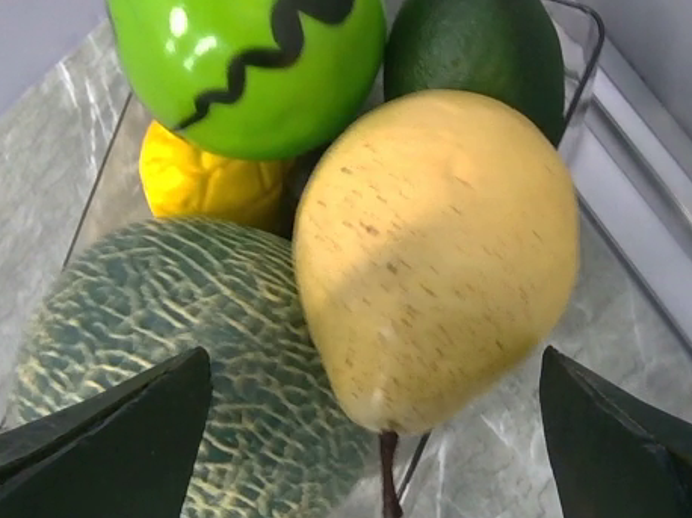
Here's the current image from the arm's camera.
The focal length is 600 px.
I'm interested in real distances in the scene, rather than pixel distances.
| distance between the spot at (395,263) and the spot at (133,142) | 23 cm |
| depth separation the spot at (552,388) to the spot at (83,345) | 3 cm |
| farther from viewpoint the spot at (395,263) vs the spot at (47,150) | the spot at (47,150) |
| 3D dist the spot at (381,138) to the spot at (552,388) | 7 cm |
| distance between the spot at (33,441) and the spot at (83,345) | 7 cm |
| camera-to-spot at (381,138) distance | 14 cm |
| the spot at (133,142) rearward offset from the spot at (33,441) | 22 cm |
